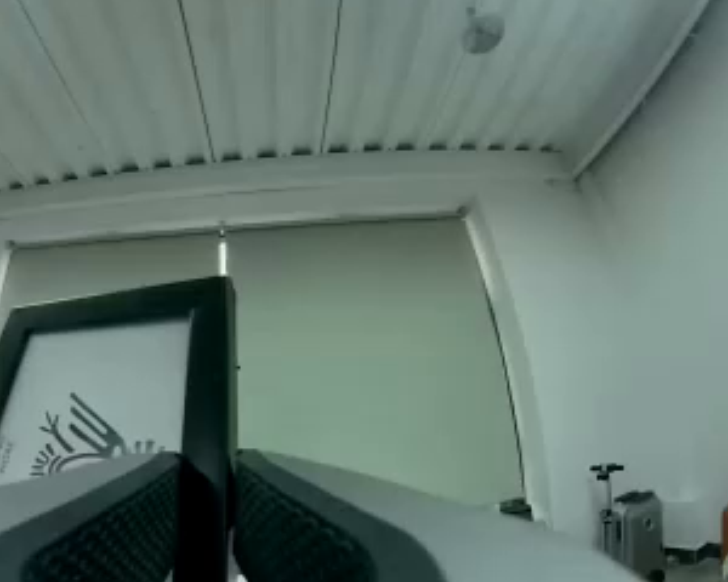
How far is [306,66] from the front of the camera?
5.675ft

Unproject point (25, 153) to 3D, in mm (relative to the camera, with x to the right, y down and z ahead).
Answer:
(-2106, -931, 1575)

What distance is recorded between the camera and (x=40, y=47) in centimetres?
105.3

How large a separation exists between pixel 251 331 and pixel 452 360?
123.8 centimetres

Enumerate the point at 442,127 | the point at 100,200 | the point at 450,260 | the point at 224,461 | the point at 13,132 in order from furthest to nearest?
the point at 450,260, the point at 442,127, the point at 100,200, the point at 13,132, the point at 224,461

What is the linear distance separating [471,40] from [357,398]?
1853 mm

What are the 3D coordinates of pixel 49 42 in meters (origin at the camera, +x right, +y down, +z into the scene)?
(-1.354, -1.226, 1.061)

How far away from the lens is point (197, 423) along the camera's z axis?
107 mm

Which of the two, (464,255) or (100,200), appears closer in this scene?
(100,200)

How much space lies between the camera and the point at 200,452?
0.103 m

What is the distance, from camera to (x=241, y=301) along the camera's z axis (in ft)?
7.208

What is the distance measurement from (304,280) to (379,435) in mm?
1031

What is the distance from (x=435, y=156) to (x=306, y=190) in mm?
930

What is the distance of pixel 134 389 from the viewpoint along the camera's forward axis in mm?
107

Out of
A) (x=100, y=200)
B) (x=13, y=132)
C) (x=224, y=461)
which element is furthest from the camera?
(x=100, y=200)

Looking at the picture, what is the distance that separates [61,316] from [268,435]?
2038 millimetres

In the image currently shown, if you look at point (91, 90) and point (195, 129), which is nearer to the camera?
point (91, 90)

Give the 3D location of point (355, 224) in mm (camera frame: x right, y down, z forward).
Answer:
(-47, -457, 2584)

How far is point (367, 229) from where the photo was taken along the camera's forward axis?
8.494 ft

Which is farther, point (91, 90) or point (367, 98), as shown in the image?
point (367, 98)

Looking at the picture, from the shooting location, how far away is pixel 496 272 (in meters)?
2.531

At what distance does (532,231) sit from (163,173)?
8.352 ft

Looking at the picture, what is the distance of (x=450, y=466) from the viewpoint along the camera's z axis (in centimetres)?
212.5
